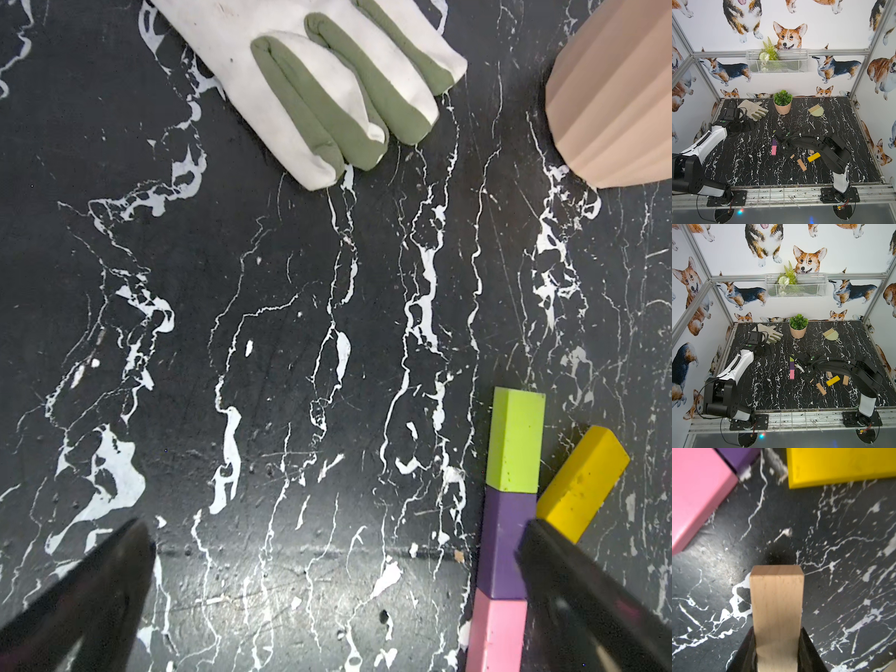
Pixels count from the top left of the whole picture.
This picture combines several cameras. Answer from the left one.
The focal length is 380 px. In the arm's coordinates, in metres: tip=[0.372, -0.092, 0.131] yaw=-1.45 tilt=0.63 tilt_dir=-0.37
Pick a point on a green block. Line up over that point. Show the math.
Green block: at (513, 442)
Going straight down, the gripper lands at: (272, 441)
Offset right in the image ≈ 0.150 m
Offset up in the image ≈ -0.008 m
Image right, in the arm's axes = (cos(yaw), sin(yaw)) = (cos(-1.45), sin(-1.45)) = (0.121, -0.993)
Image up, in the arm's axes = (-sin(yaw), cos(yaw)) = (0.993, 0.121)
Move = offset right × image right + offset up × image up = 0.150 × (0.121, -0.993) + (-0.008) × (0.993, 0.121) = (0.010, -0.150) m
Target = tip + move = (0.372, -0.092) + (0.010, -0.150) = (0.382, -0.242) m
Length of the move = √(0.010² + (-0.150)²) = 0.150 m
Already lined up (within 0.02 m)? 0.150 ≥ 0.02, so no
